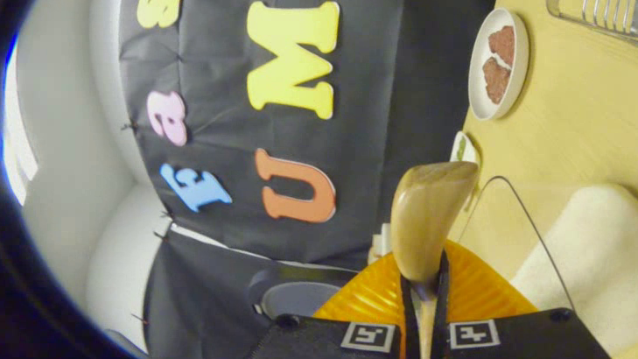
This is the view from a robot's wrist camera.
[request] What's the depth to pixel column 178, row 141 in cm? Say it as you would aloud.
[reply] one hundred ten centimetres
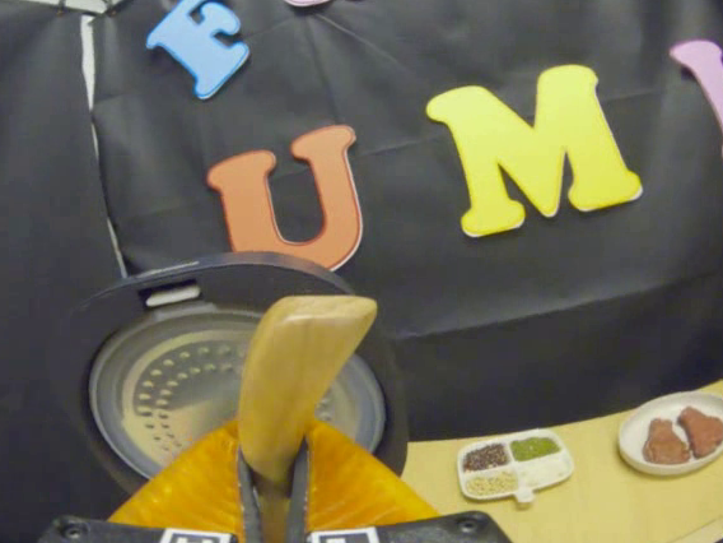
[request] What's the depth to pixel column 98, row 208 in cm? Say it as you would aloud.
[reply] seventy-seven centimetres
